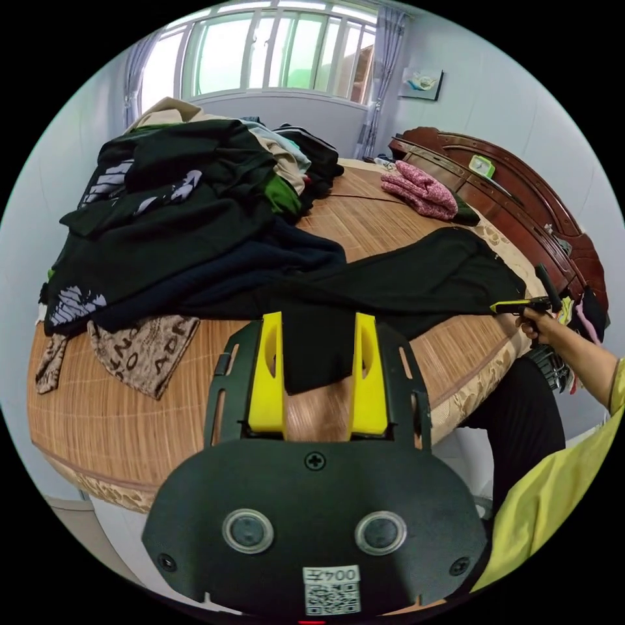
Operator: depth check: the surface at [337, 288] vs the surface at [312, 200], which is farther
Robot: The surface at [312, 200].
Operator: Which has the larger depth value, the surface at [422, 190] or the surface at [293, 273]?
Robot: The surface at [422, 190].
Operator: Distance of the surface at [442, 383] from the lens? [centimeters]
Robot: 25 centimetres.
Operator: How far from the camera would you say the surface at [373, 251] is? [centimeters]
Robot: 42 centimetres.
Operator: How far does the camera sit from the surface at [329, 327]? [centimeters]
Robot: 27 centimetres.
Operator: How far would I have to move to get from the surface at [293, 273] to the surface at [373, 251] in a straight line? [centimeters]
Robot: 24 centimetres.
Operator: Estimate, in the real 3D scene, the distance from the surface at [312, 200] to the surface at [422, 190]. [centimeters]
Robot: 50 centimetres.
